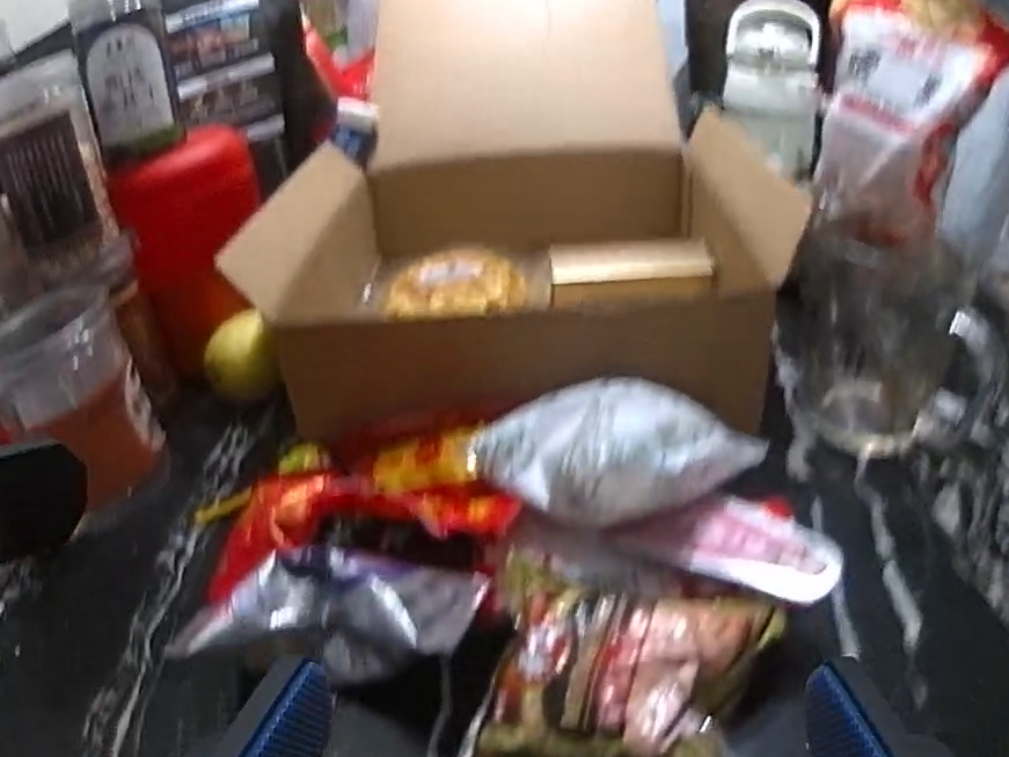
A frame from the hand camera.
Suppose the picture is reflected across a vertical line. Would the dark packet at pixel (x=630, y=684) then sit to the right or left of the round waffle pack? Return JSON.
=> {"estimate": "left"}
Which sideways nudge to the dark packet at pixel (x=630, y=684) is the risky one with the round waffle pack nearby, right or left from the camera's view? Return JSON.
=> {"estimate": "left"}
